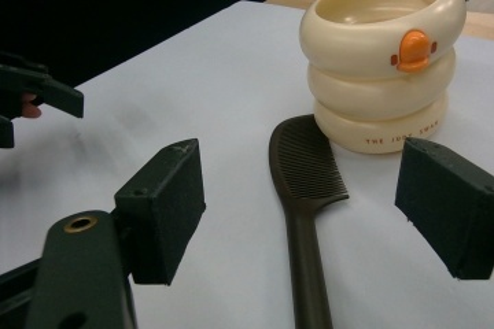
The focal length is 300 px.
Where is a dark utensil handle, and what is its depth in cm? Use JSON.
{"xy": [309, 287], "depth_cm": 15.5}
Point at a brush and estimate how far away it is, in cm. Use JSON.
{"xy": [309, 184], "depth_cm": 21.4}
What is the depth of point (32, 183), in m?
0.31
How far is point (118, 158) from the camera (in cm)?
30.5
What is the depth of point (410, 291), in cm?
15.8
